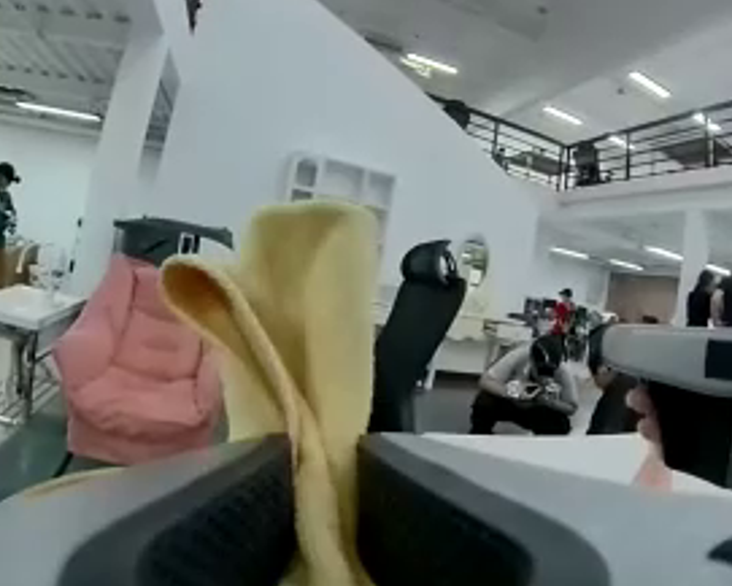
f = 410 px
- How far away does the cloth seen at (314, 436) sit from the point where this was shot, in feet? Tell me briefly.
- Estimated at 0.4 ft.
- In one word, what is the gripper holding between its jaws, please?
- Cloth
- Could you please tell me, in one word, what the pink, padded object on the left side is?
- Chair
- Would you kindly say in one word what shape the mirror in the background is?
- Oval
